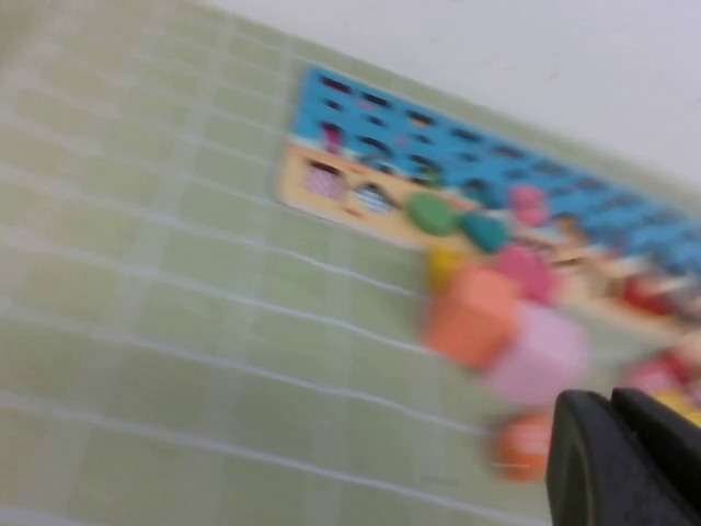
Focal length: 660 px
What's the depth of the spot at (26, 501) in this frame, in mm? Digits only.
Answer: 204
the depth at the orange cube located at (473, 313), in mm? Digits only.
Answer: 313
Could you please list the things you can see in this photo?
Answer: There is a blue and tan board with cutouts, several small colourful pieces, a checked green surface, a pale wall and part of a dark gripper.
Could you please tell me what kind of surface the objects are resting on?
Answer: A green surface with pale lines
I'd like the distance from the camera to the board located at (438, 144). I need it in mm. Digits only.
Answer: 487
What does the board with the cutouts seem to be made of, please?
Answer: Wood, by the look of it
Measure how far the spot at (570, 412) and the orange cube located at (473, 313) are from each other. I need it in mm. Digits only.
Answer: 208
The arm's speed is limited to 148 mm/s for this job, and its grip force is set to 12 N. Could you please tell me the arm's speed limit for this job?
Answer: 148 mm/s
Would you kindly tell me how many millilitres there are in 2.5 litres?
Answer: There are 2,500 millilitres in 2.5 litres.
